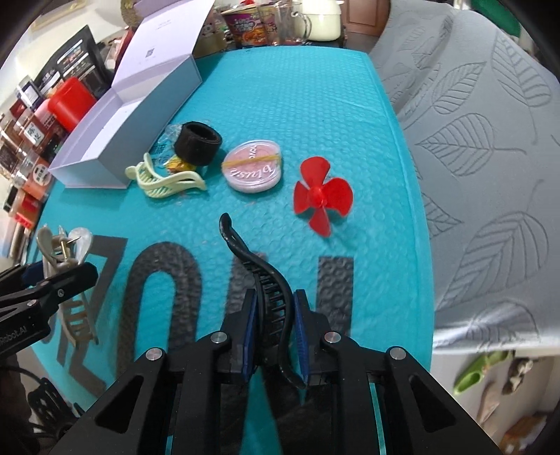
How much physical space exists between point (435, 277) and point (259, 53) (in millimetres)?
439

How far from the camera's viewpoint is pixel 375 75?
209 millimetres

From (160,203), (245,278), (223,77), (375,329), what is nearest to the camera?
(375,329)

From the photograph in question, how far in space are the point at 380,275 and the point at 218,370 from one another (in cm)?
11.7

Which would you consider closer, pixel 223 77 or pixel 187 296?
pixel 187 296

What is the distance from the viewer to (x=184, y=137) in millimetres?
156

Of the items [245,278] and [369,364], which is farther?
[245,278]

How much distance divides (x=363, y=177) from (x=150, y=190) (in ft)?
0.614

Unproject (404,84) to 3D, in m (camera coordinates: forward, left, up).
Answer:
(0.364, -0.324, 0.389)

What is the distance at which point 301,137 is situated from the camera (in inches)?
7.40

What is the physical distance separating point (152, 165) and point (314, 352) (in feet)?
0.728

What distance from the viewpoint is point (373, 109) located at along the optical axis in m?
0.188

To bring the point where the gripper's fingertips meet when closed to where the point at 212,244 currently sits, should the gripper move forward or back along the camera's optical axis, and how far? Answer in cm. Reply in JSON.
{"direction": "forward", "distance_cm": 3.1}

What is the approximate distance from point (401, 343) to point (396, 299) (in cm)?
3.1

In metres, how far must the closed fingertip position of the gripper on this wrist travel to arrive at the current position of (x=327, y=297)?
0.033

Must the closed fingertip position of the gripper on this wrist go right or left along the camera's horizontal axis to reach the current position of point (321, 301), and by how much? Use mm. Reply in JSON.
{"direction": "right", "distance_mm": 29}

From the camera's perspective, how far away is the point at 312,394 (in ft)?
0.358

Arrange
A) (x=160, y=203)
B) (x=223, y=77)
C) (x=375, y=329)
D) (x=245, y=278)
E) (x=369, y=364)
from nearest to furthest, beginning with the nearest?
1. (x=369, y=364)
2. (x=375, y=329)
3. (x=245, y=278)
4. (x=160, y=203)
5. (x=223, y=77)

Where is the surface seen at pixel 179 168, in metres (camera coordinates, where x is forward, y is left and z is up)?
(0.168, 0.084, 0.061)

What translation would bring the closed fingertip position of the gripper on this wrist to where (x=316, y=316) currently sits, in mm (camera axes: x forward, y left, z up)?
(-41, -17, 3)

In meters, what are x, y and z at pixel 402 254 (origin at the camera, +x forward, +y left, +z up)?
(0.134, -0.090, -0.011)

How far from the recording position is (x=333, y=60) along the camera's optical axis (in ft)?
0.775

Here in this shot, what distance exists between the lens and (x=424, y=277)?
0.123 metres

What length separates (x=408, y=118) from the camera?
27.8 cm

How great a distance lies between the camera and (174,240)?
16.6 cm

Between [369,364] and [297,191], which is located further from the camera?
[297,191]

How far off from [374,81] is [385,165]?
0.511ft
